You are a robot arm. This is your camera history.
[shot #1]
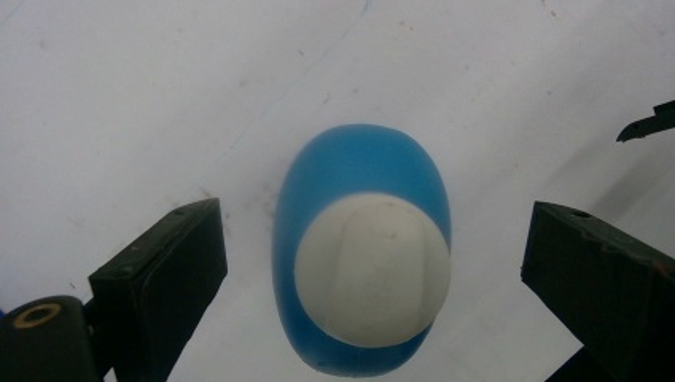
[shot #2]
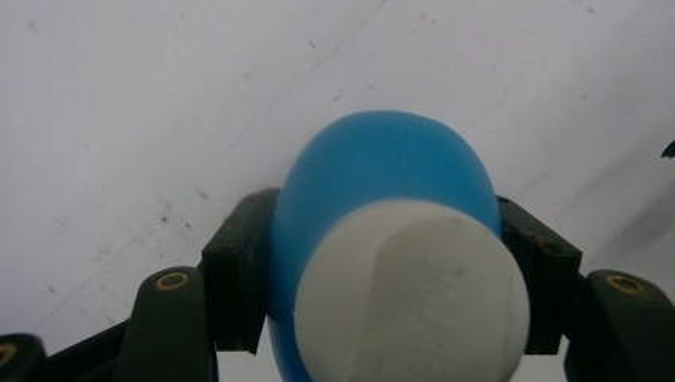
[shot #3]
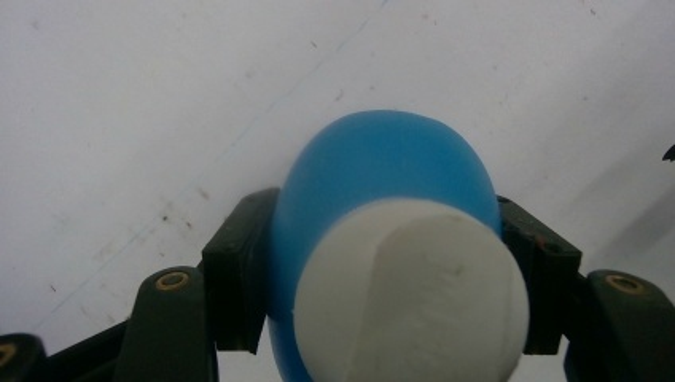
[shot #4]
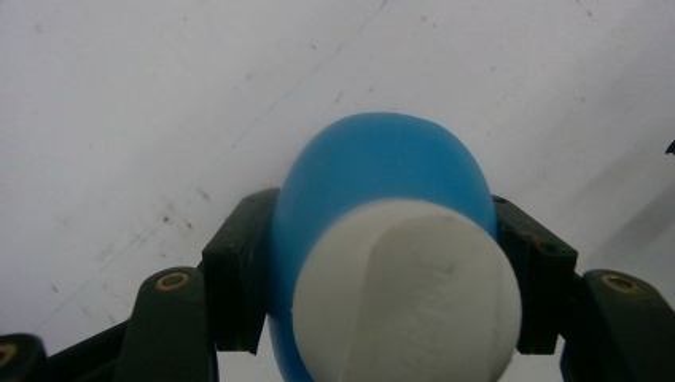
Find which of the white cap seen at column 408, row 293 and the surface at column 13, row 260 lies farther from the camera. the surface at column 13, row 260
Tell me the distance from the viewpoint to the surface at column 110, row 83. about 23.5 centimetres
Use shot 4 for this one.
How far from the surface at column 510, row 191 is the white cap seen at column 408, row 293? about 21.0 centimetres
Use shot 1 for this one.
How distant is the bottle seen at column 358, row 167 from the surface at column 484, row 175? about 20.2 centimetres
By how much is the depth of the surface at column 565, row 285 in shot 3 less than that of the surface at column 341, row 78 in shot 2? 15.9 centimetres
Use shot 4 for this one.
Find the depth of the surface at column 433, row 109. about 23.3 centimetres
